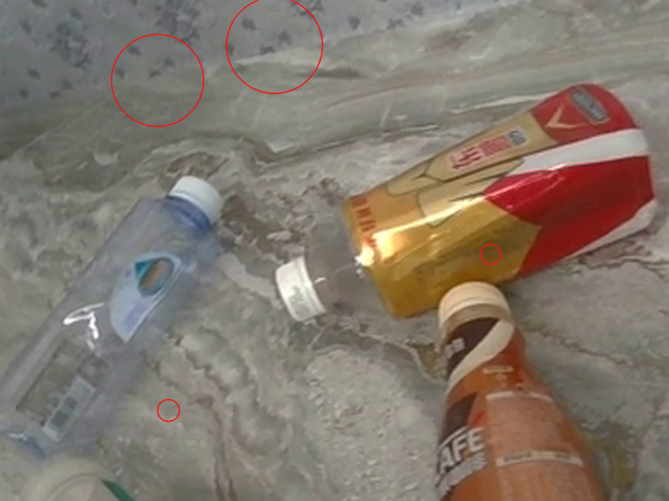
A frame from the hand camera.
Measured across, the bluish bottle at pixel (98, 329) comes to 2.1 inches.
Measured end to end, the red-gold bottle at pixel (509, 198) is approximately 7.1 inches.
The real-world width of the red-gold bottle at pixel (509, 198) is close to 2.6 inches.
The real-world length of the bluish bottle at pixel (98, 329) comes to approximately 7.0 inches.
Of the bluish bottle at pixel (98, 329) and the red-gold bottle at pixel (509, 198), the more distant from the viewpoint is the bluish bottle.
